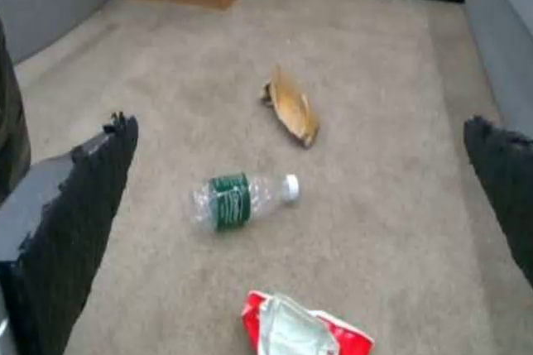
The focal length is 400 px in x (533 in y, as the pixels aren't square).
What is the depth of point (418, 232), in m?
0.658
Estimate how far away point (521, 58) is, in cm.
79.2
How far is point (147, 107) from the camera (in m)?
0.918
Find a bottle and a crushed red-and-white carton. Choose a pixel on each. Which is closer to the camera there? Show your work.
Bottle: pixel (232, 200), depth ≈ 62.3 cm
Crushed red-and-white carton: pixel (311, 352), depth ≈ 46.4 cm
Depths: 46.4 < 62.3
Answer: crushed red-and-white carton
